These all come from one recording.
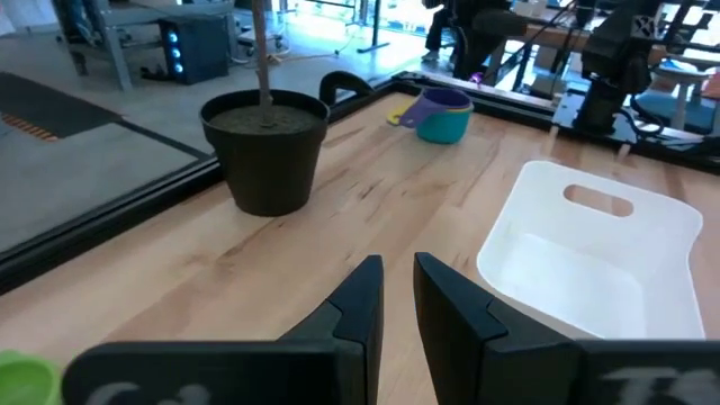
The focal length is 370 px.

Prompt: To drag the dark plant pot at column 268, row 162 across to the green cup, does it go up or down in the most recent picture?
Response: down

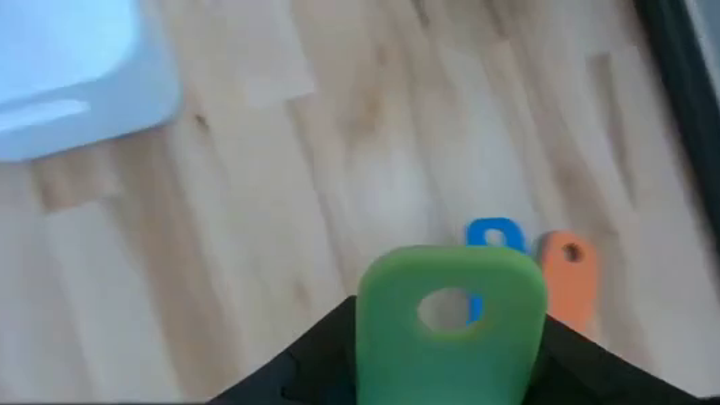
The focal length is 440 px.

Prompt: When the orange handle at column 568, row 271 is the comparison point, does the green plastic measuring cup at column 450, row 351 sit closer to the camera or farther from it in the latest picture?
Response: closer

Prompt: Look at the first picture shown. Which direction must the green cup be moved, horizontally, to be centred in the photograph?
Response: right

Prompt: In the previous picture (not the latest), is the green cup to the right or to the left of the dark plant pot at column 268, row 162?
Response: left

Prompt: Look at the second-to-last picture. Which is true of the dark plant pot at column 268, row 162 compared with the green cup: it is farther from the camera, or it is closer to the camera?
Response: farther

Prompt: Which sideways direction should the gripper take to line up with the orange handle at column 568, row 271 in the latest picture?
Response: right

